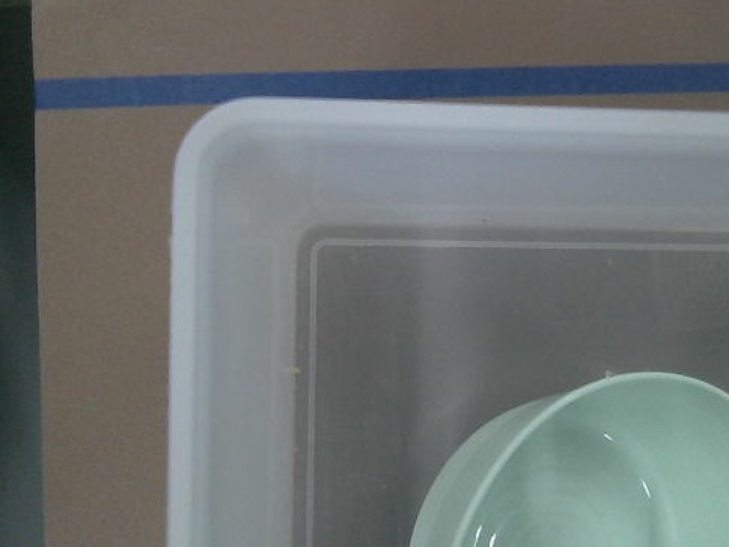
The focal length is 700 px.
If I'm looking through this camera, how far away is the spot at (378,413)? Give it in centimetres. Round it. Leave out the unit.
23
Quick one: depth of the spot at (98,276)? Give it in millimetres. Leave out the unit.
235
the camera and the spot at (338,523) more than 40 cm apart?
Nope.
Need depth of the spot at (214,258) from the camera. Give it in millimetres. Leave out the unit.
150
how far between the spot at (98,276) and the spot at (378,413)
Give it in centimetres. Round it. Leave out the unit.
10
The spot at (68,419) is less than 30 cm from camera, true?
Yep.
